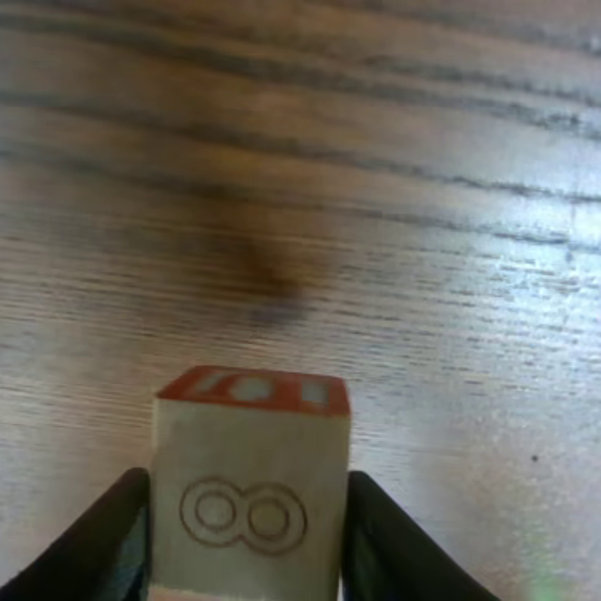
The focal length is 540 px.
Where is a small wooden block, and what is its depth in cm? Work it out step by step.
Location: (251, 424)
Opposite edges: (152, 480), (345, 486)
Size in pixels = sqrt((345 - 152)^2 + (486 - 480)^2) = 193 px
Actual size ≈ 2.9 cm
Depth = focal length * actual size / size in pixels = 540 * 2.9 / 193 = 8.1 cm
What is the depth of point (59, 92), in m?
0.083
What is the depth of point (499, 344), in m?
0.112
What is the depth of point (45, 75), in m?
0.081
